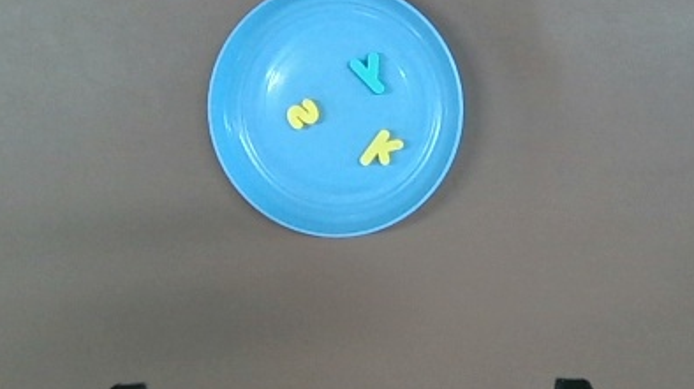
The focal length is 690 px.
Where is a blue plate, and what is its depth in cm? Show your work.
Pixel: (344, 48)
Edges: (208, 109), (462, 109)
Size in pixels = 462 − 208 = 254 px
Real size ≈ 19.7 cm
Depth = focal length × real size ÷ size in pixels = 690 × 19.7 ÷ 254 = 53.5 cm
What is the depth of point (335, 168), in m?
0.547
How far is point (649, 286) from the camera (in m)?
0.547
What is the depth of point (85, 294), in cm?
57.4
